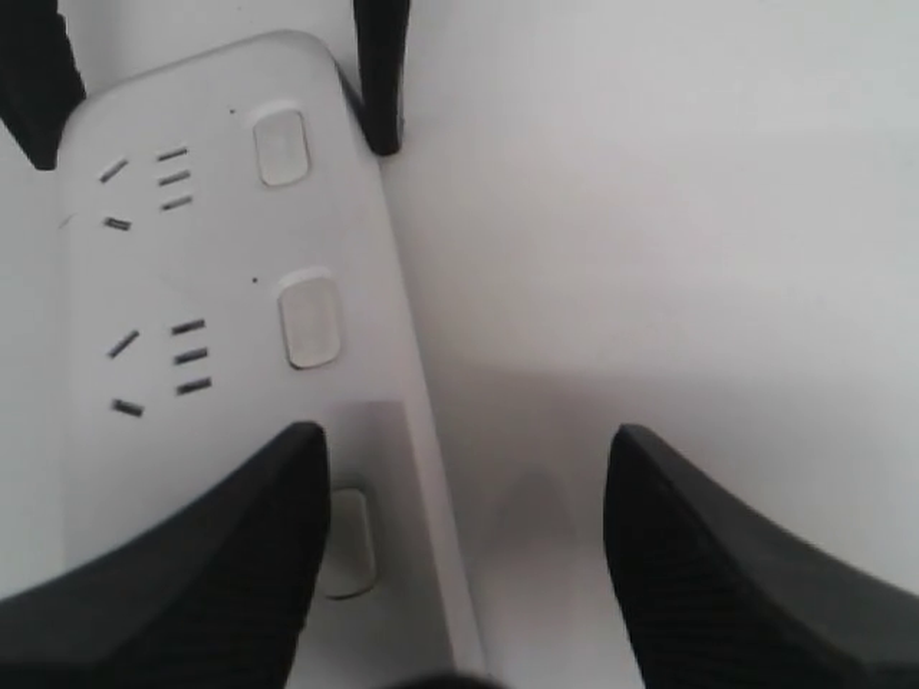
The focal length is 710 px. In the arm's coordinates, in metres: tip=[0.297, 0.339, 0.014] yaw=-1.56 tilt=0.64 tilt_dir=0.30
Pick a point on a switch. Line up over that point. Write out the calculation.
Switch: at (349, 538)
Where the gripper would land: (491, 510)
Offset right in the image ≈ -0.021 m
Offset up in the image ≈ -0.005 m
Image right, in the arm's axes = (cos(yaw), sin(yaw)) = (cos(-1.56), sin(-1.56)) = (0.011, -1.000)
Image up, in the arm's axes = (-sin(yaw), cos(yaw)) = (1.000, 0.011)
Move = offset right × image right + offset up × image up = -0.021 × (0.011, -1.000) + (-0.005) × (1.000, 0.011) = (-0.005, 0.021) m
New position = tip + move = (0.297, 0.339) + (-0.005, 0.021) = (0.292, 0.360) m
Distance to move = √((-0.005)² + 0.021²) = 0.022 m
Lined up before moving (within 0.02 m)? 0.022 ≥ 0.02, so no
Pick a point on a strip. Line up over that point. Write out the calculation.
Strip: at (217, 273)
Where the gripper would land: (491, 510)
Offset right in the image ≈ -0.053 m
Offset up in the image ≈ 0.046 m
Image right, in the arm's axes = (cos(yaw), sin(yaw)) = (cos(-1.56), sin(-1.56)) = (0.011, -1.000)
Image up, in the arm's axes = (-sin(yaw), cos(yaw)) = (1.000, 0.011)
Move = offset right × image right + offset up × image up = -0.053 × (0.011, -1.000) + 0.046 × (1.000, 0.011) = (0.045, 0.054) m
New position = tip + move = (0.297, 0.339) + (0.045, 0.054) = (0.342, 0.393) m
Distance to move = √(0.045² + 0.054²) = 0.070 m
Lined up before moving (within 0.02 m)? 0.070 ≥ 0.02, so no
